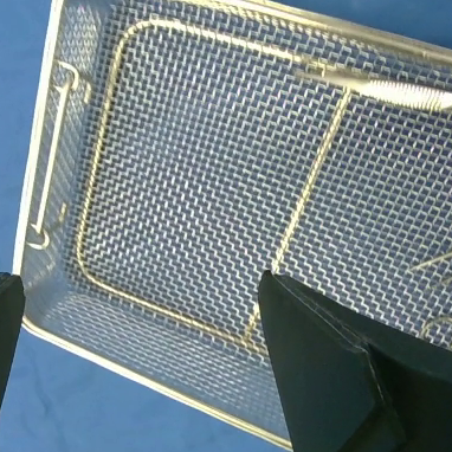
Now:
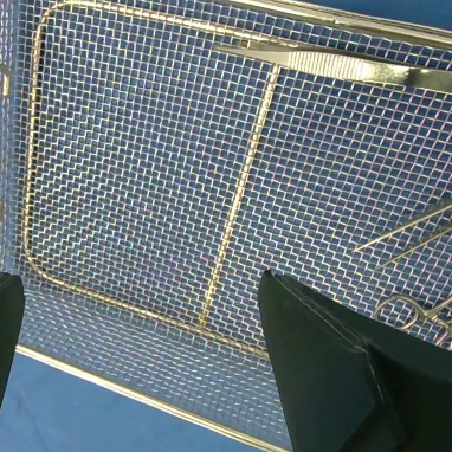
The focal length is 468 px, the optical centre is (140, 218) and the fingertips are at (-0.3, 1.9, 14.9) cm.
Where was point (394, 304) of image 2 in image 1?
[440, 325]
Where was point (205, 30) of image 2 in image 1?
[282, 56]
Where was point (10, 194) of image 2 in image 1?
[70, 198]
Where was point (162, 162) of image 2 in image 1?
[227, 177]
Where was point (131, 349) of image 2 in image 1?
[178, 356]
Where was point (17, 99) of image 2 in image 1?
[90, 108]
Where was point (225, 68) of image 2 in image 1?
[298, 92]
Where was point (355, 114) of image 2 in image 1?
[418, 143]
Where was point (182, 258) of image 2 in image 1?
[236, 270]
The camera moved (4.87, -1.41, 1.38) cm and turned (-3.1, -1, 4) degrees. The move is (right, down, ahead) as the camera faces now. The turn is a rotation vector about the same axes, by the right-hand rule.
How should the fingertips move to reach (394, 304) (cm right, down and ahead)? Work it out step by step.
Match in image 1: (440, 325)
Lens distortion: small
Corrected for the turn = (440, 325) rotated by (3.1, 1, -4) degrees = (455, 278)
Parallax in x = 455 - 394 = 61 px
Pixels from centre = 455 - 140 = 315 px
Depth = (focal length * move right - pixels from centre * move ahead) / parallax = (468 * 4.87 - 315 * 1.38) / 61 = (2279.16 - 434.7) / 61 = 1844.46 / 61 = 30.2 cm
Right of the camera: about 16.6 cm
Down from the camera: about 5.6 cm
Offset = (right, down, depth) - fingertips = (16.6, 5.6, 30.2) - (-0.3, 1.9, 14.9) = (16.9, 3.7, 15.3) cm
If I closed now, would that point be between the fingertips? no
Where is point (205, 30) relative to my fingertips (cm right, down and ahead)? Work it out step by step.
Match in image 1: (282, 56)
Lens distortion: small
Corrected for the turn = (282, 56) rotated by (3.1, 1, -4) degrees = (281, 16)
Parallax in x = 281 - 205 = 76 px
Pixels from centre = 281 - 140 = 141 px
Depth = (focal length * move right - pixels from centre * move ahead) / parallax = (468 * 4.87 - 141 * 1.38) / 76 = (2279.16 - 194.58) / 76 = 2084.58 / 76 = 27.4 cm
Right of the camera = (x - centre x) * depth / focal length = (205 - 140) * 27.4 / 468 = 3.8 cm
Down from the camera = (y - centre y) * depth / focal length = (30 - 218) * 27.4 / 468 = -11.0 cm
Offset = (right, down, depth) - fingertips = (3.8, -11.0, 27.4) - (-0.3, 1.9, 14.9) = (4.1, -12.9, 12.5) cm
If I closed now, would that point be between the fingertips? no
